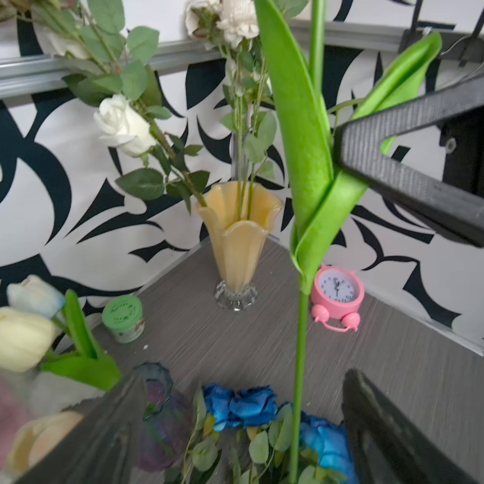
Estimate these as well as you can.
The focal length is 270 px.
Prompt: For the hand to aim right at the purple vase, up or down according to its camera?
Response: down

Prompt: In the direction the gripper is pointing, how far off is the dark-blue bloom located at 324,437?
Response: 12.7 cm

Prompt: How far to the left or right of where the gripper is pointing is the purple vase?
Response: 8.6 cm left

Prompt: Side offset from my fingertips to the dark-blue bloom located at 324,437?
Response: 10.5 cm right

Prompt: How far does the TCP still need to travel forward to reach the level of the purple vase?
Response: 13.3 cm

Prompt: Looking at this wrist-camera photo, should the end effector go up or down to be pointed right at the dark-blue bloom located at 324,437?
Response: down

